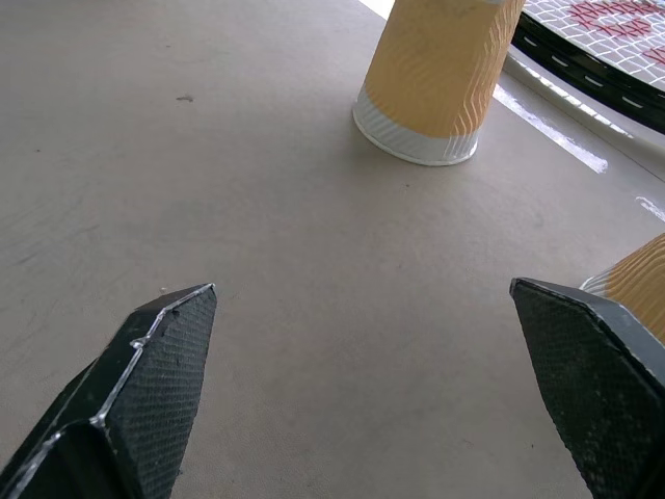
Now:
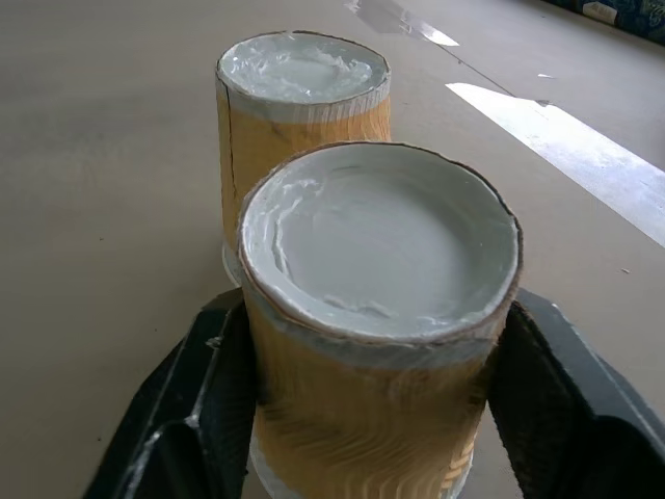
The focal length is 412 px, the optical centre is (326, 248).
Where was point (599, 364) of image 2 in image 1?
on the gripper
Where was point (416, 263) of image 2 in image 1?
out of view
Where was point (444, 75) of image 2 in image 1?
out of view
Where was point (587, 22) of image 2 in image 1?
out of view
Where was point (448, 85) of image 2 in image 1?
out of view
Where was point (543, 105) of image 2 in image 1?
out of view
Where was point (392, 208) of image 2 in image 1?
out of view
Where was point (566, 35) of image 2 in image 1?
out of view
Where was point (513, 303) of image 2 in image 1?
on the gripper
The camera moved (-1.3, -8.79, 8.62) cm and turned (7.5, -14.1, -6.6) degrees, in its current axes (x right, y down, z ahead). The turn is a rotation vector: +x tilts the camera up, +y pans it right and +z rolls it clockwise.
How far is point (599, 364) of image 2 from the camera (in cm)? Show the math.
Match in image 1: it moves with the camera, so can't triangulate
Depth ≈ 6.3 cm
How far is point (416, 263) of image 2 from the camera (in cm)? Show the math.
Match in image 1: out of view, so can't triangulate
Depth ≈ 7.3 cm
